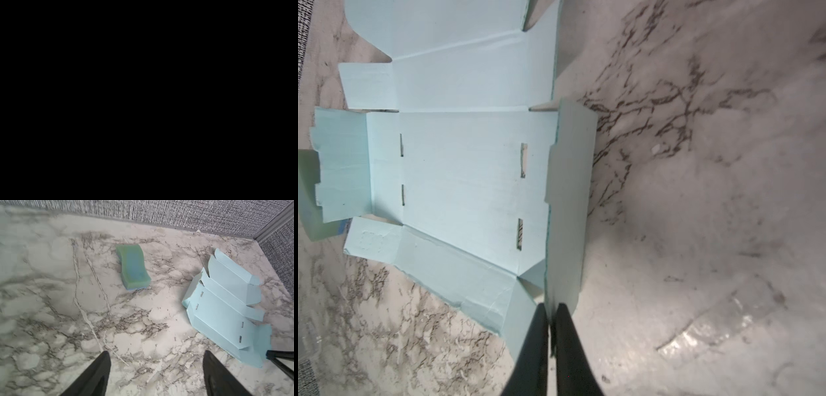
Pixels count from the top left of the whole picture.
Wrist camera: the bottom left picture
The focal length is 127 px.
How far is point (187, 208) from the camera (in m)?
0.457
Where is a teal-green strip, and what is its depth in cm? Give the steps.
Location: (134, 267)
Edges: (128, 244), (138, 289)
Size in the image = √((138 - 128)² + (289 - 244)²) = 46 px
Actual size ≈ 11.3 cm
Depth = focal length × actual size / size in the image = 127 × 11.3 / 46 = 31.2 cm
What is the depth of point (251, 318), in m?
0.394
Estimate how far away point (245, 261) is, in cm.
51.9
